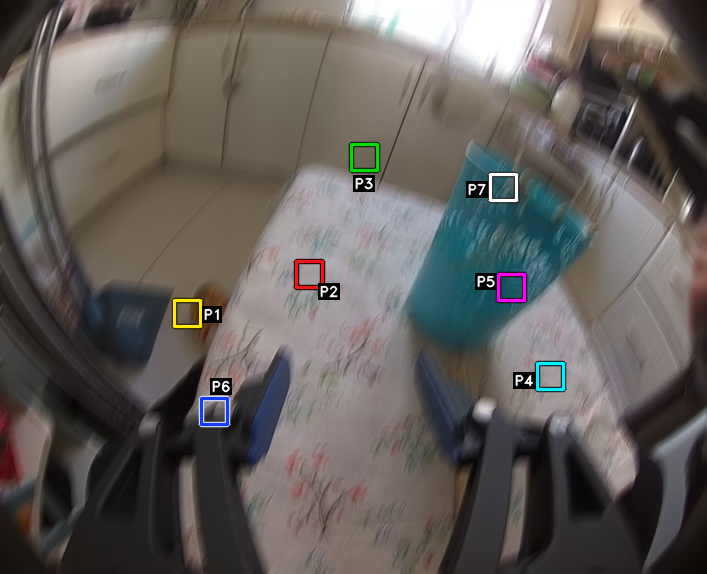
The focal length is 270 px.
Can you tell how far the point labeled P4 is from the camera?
About 10 in from the camera.
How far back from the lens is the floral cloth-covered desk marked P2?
Roughly 10 in.
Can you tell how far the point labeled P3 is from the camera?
Roughly 41 in from the viewpoint.
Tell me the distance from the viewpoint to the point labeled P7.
It's 6 in away.
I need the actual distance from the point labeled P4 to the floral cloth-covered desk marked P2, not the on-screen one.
approx 12 in
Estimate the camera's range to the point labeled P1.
Maybe 25 in.
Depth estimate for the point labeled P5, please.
7 in from the camera.
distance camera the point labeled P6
Somewhere near 3 in.
